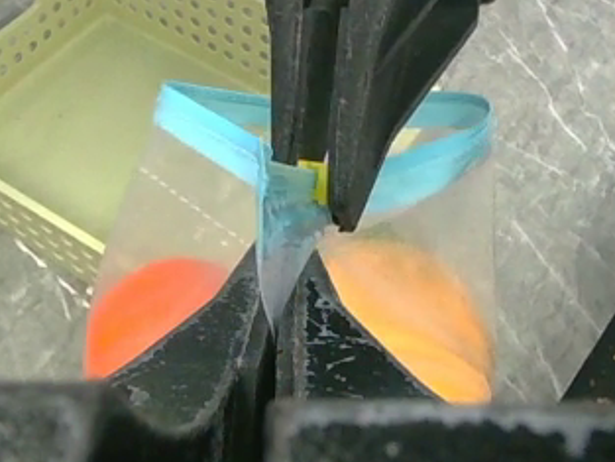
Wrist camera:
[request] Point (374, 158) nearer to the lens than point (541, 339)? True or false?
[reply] True
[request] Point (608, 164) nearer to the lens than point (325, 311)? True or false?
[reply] False
